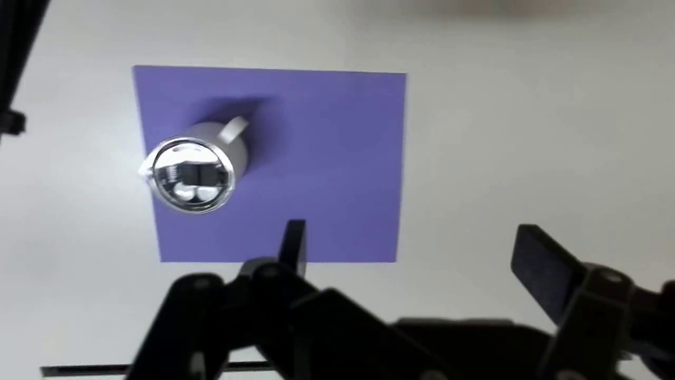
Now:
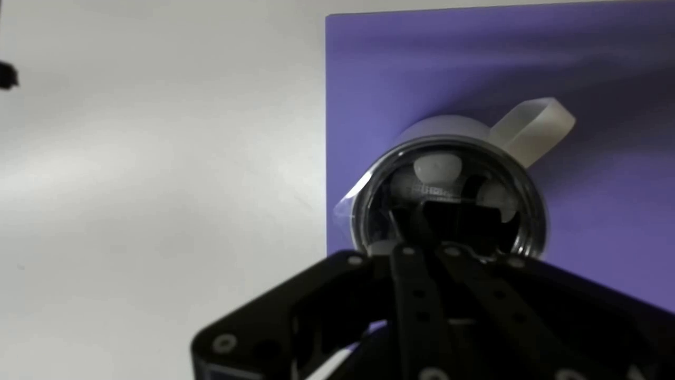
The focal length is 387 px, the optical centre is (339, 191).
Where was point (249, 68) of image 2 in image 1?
[81, 93]
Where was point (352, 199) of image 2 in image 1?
[145, 166]
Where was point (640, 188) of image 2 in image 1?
[303, 155]
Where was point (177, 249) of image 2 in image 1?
[35, 215]
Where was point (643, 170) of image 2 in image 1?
[302, 146]
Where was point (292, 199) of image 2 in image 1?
[120, 173]
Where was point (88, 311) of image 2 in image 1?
out of view
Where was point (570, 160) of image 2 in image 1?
[270, 143]
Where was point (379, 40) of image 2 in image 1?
[163, 80]
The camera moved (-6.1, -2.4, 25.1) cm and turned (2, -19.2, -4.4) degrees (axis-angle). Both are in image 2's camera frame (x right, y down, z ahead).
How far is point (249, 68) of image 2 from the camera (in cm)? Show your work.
Same point in image 1: (81, 93)
Lens distortion: small
With the camera's turn undone = (81, 93) rotated by (-2, 19.2, 4.4) degrees = (246, 108)
Disparity in y = 108 - 68 = 40 px
Pixels from centre = 108 - 191 = -83 px
Depth = (focal length × move down - pixels from centre × move ahead) / disparity = (387 × (-2.4) - (-83) × 25.1) / 40 = (-928.8 - (-2083.3)) / 40 = 1154.5 / 40 = 28.9 cm
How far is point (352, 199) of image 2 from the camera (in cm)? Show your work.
Same point in image 1: (145, 166)
Lens distortion: small
With the camera's turn undone = (145, 166) rotated by (-2, 19.2, 4.4) degrees = (290, 173)
Disparity in x = 290 - 352 = -62 px
Pixels from centre = 290 - 339 = -49 px
Depth = (focal length × move right - pixels from centre × move ahead) / disparity = (387 × (-6.1) - (-49) × 25.1) / (-62) = (-2360.7 - (-1229.9)) / (-62) = -1130.8 / (-62) = 18.2 cm
